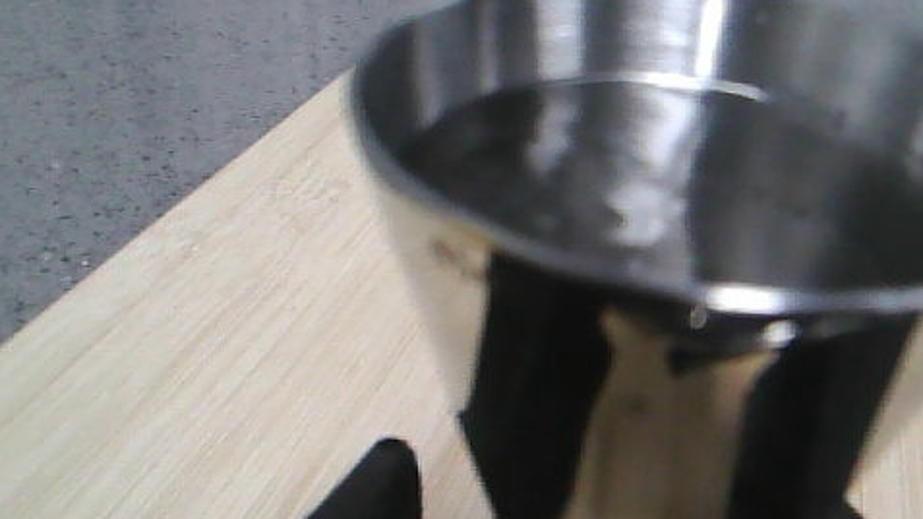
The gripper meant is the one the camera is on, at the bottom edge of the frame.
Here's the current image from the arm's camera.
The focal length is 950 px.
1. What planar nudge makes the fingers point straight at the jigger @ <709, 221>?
right 13 mm; up 39 mm
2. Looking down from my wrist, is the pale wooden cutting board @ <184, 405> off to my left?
yes
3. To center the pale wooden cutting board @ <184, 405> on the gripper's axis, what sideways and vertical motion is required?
left 81 mm; down 29 mm
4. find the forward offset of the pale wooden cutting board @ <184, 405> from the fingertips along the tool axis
approximately 75 mm
